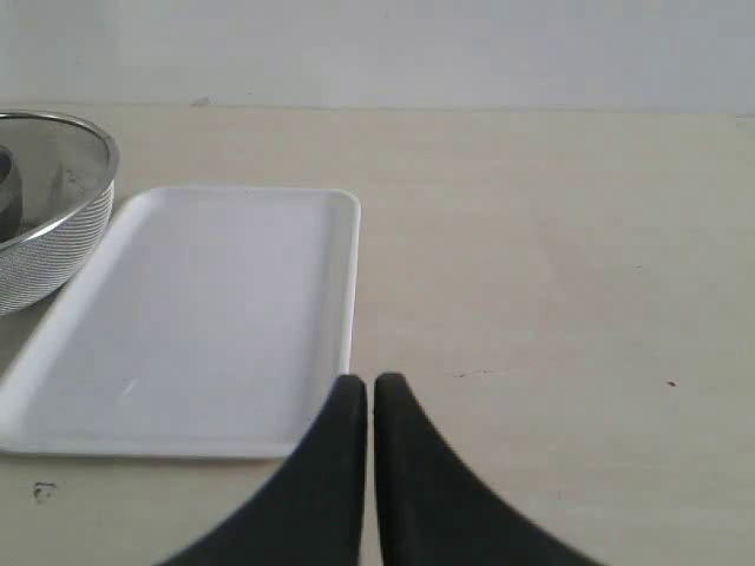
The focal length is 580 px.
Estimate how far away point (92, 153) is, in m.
0.452
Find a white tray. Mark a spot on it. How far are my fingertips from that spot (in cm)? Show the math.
Where the fingertips would meet: pixel (373, 412), depth: about 12.0 cm
White tray: pixel (197, 341), depth: about 36.1 cm
Forward = object depth - fingertip depth = 36.1 - 12.0 = 24.1 cm
Right of the fingertips: about -11.0 cm
Down from the fingertips: about 2.0 cm
Straight-line distance = sqrt(forward^2 + right^2 + down^2) = sqrt(24.1^2 + (-11.0)^2 + 2.0^2) = 26.6 cm
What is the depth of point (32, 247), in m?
0.321
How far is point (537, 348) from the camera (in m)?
0.357
